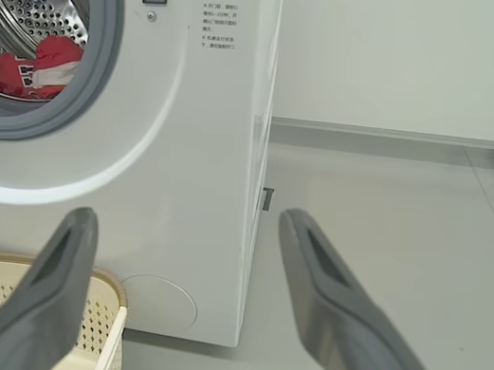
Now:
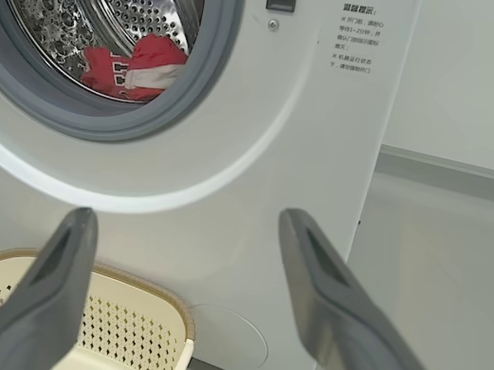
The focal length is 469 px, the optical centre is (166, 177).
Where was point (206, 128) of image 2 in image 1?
[109, 115]
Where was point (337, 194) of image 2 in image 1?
[227, 157]
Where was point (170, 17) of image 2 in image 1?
[72, 20]
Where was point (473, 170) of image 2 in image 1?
[365, 130]
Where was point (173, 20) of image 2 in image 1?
[75, 22]
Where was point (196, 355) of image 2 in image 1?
[129, 324]
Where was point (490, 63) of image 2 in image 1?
[365, 33]
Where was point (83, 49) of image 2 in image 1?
out of view
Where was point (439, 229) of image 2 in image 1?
[341, 186]
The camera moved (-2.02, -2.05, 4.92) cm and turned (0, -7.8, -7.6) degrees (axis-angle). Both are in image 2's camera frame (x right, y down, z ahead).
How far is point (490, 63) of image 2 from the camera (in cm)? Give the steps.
Same point in image 1: (365, 33)
Lens distortion: too large to triangulate
Depth ≈ 78.1 cm
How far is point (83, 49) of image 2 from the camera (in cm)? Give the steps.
Same point in image 1: out of view, so can't triangulate
Depth ≈ 55.4 cm
